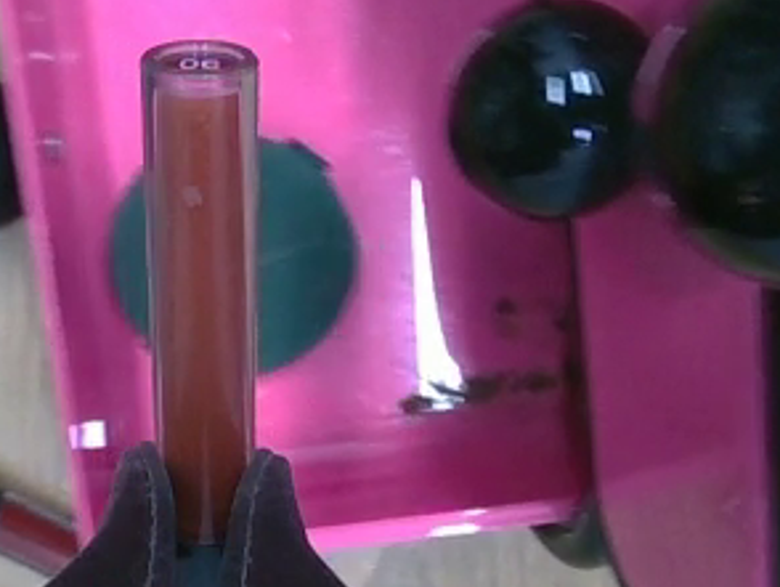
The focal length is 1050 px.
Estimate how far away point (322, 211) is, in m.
0.218
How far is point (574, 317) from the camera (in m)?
0.234
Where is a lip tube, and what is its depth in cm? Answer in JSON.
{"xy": [202, 83], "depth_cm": 11.1}
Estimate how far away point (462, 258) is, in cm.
23.0
